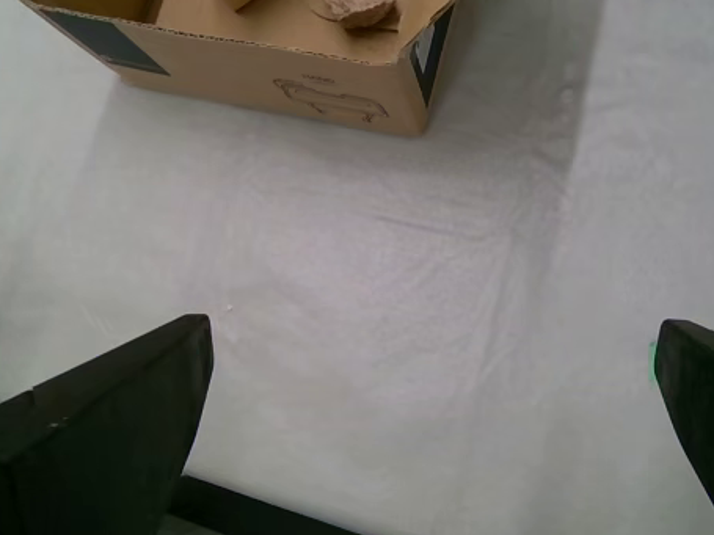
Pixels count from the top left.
distance camera the surface at (689, 333)
A rough figure will do. Spell it out.
Answer:
four inches
Say the depth of the surface at (116, 141). A rough figure will do. Spell it out.
Answer:
seventeen inches
Can you tell how far the surface at (386, 509) is from the camera? A rough figure will do. Spell it out.
Answer:
fourteen inches
Could you estimate how far the surface at (3, 140) is from the camera? A rough figure will do. Spell it out.
Answer:
eighteen inches
